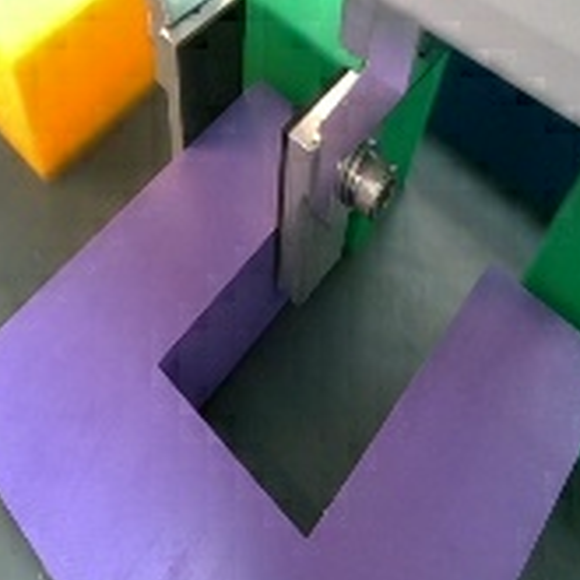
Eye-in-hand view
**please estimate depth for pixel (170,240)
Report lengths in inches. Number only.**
5.3

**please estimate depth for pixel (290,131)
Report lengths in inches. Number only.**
4.7

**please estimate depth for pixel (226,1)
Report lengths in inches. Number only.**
5.6

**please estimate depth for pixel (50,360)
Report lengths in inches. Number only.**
4.6

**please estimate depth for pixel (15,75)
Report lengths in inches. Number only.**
5.7

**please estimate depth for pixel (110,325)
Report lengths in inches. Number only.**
4.8

